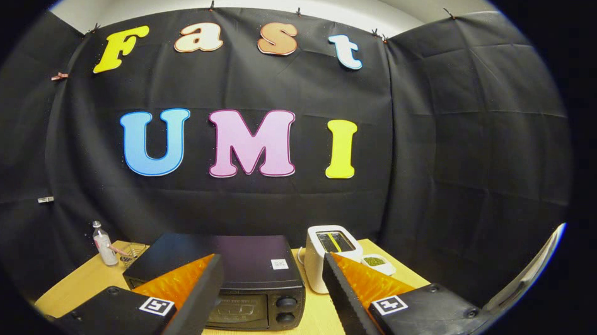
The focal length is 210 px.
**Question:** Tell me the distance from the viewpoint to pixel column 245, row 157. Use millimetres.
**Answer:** 824 mm

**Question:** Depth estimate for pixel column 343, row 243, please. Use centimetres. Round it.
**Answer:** 51 cm

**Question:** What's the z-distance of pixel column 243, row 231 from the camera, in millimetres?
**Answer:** 827 mm

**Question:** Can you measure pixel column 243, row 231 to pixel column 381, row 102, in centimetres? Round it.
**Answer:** 105 cm

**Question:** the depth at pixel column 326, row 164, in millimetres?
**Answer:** 937 mm

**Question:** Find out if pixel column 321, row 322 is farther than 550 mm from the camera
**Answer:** no

